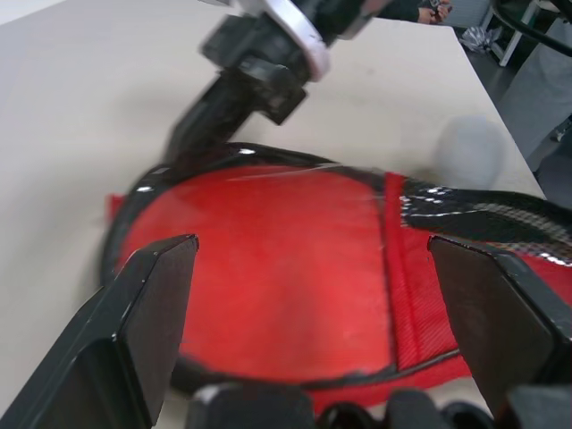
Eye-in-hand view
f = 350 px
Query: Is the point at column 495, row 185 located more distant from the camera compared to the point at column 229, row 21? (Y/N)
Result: Y.
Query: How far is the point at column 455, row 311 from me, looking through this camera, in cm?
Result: Roughly 9 cm.
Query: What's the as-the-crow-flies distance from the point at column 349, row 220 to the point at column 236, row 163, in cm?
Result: Roughly 9 cm.
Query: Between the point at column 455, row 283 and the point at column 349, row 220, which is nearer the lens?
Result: The point at column 455, row 283.
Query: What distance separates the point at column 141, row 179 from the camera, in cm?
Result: Roughly 24 cm.
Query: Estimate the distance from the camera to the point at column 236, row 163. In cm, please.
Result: Roughly 25 cm.
